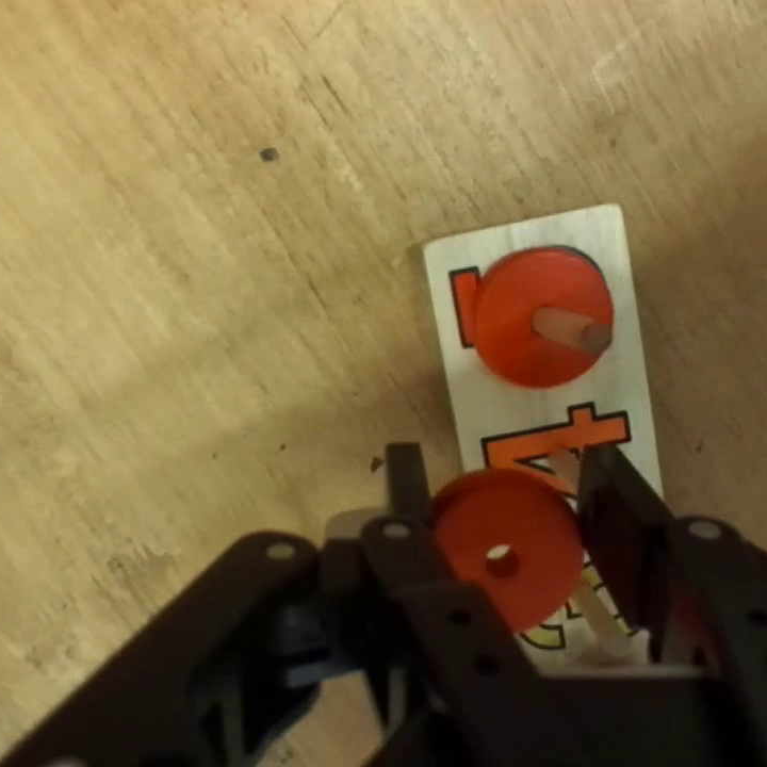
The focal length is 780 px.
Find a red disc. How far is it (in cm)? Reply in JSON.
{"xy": [509, 541], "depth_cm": 15.8}
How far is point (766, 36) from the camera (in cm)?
20.8
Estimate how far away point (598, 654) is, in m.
0.238
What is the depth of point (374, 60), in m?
0.209
